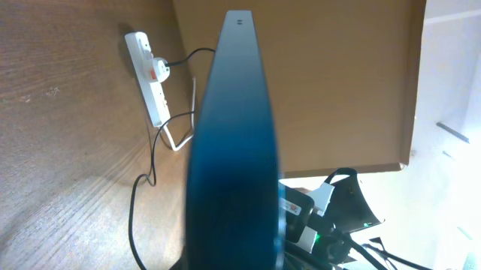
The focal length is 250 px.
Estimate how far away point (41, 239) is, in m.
0.267
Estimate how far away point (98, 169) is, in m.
0.366
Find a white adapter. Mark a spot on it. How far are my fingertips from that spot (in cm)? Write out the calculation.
Where the fingertips would meet: pixel (238, 221), depth ≈ 9.5 cm
White adapter: pixel (152, 71), depth ≈ 50.3 cm
Forward = object depth - fingertip depth = 50.3 - 9.5 = 40.8 cm
Right of the fingertips ≈ -18.2 cm
Down from the fingertips ≈ -16.6 cm
Straight-line distance = sqrt(forward^2 + right^2 + down^2) = sqrt(40.8^2 + (-18.2)^2 + (-16.6)^2) = 47.7 cm
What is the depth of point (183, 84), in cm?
79.9
